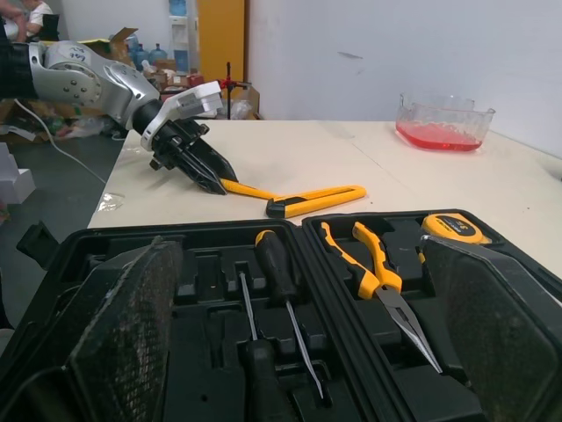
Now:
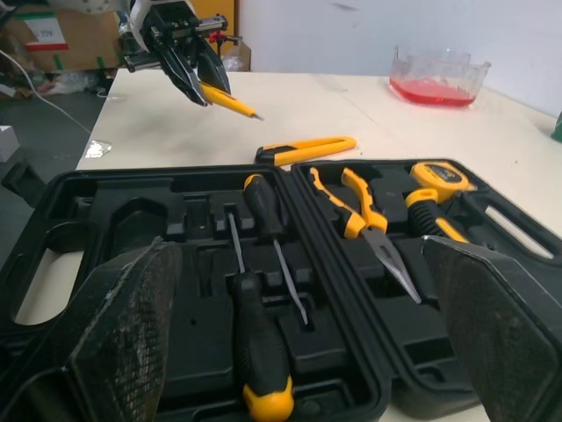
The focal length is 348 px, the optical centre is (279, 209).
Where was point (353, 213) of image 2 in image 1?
[366, 271]
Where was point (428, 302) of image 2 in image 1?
[450, 373]
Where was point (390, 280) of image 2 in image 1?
[408, 346]
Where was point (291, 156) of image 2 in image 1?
[301, 207]
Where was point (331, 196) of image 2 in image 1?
[343, 253]
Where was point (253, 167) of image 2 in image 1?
[264, 222]
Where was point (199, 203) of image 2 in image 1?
[210, 261]
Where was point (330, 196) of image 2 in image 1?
[342, 253]
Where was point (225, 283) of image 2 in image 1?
[237, 352]
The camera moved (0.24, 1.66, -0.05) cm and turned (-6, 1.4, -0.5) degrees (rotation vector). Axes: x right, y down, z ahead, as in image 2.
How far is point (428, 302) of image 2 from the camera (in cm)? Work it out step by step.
Match in image 1: (450, 373)
Lens distortion: small
Without the rotation = (450, 373) rotated by (6, -1.4, 0.5) degrees = (431, 330)
Parallax in y = 330 - 302 = 28 px
Pixels from centre = 330 - 209 = 121 px
Depth = (focal length * move down - pixels from centre * move ahead) / parallax = (348 * 1.66 - 121 * (-0.05)) / 28 = (577.68 - (-6.05)) / 28 = 583.73 / 28 = 20.8 cm
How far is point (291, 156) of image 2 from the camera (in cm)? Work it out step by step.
Match in image 1: (301, 207)
Lens distortion: small
Without the rotation = (301, 207) rotated by (6, -1.4, 0.5) degrees = (293, 171)
Parallax in y = 171 - 156 = 15 px
Pixels from centre = 171 - 209 = -38 px
Depth = (focal length * move down - pixels from centre * move ahead) / parallax = (348 * 1.66 - (-38) * (-0.05)) / 15 = (577.68 - 1.9) / 15 = 575.78 / 15 = 38.4 cm
